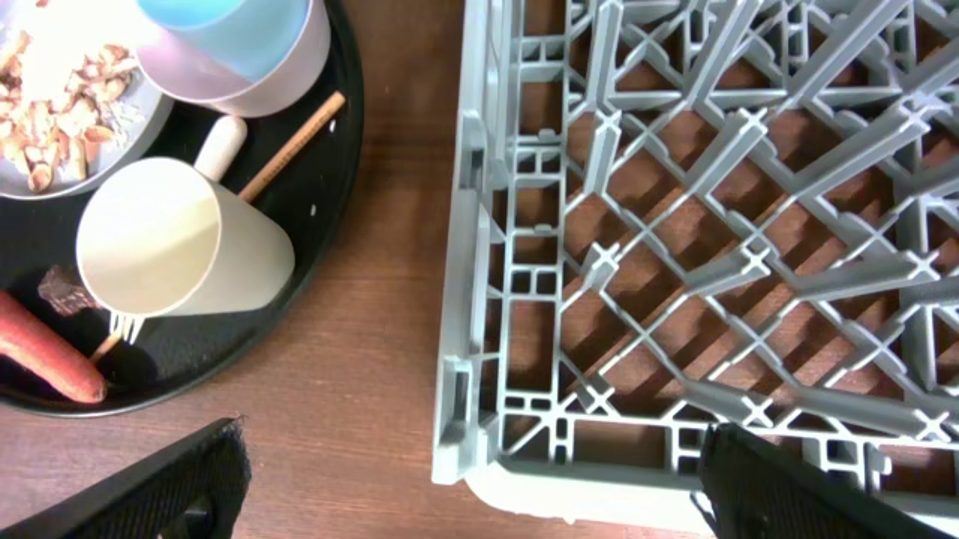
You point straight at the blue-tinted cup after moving 11.9 centimeters to the left and 7.9 centimeters up.
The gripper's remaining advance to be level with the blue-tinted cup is 19.9 centimeters.
